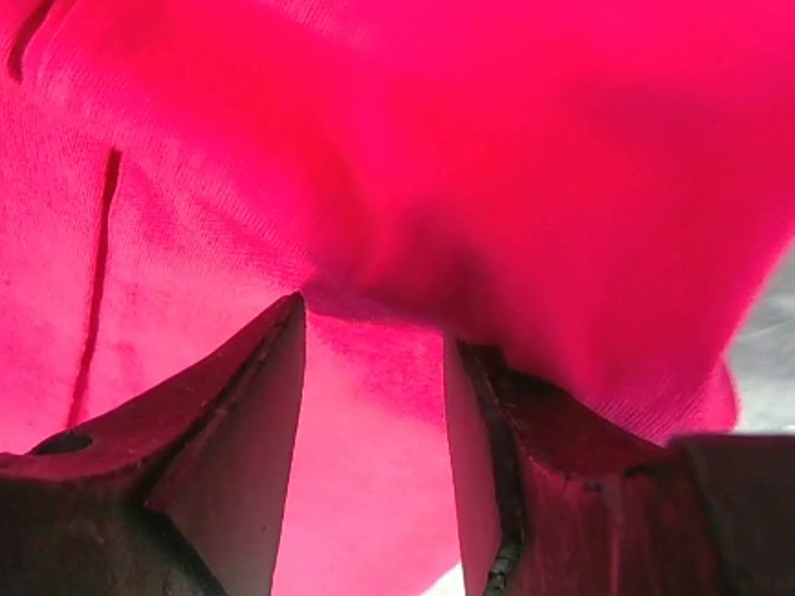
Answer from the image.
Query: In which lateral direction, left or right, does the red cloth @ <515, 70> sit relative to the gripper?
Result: right
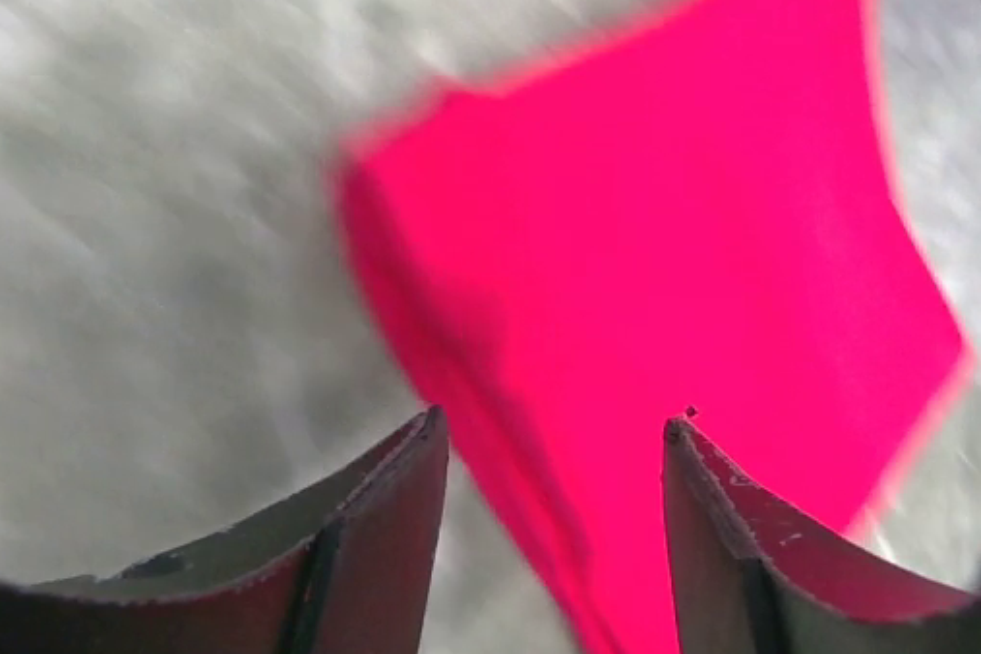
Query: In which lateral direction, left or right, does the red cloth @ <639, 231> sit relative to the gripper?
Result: right
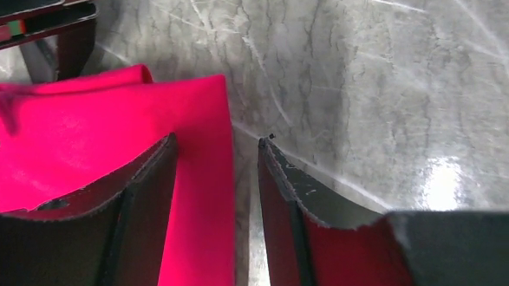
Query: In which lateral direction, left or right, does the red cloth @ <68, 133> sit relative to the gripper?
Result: left
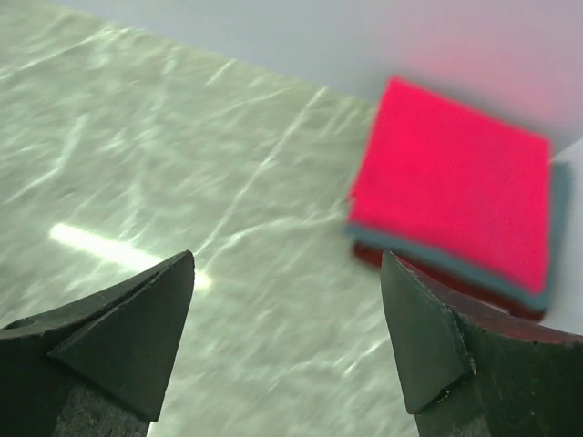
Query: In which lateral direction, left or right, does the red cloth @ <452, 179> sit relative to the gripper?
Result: right
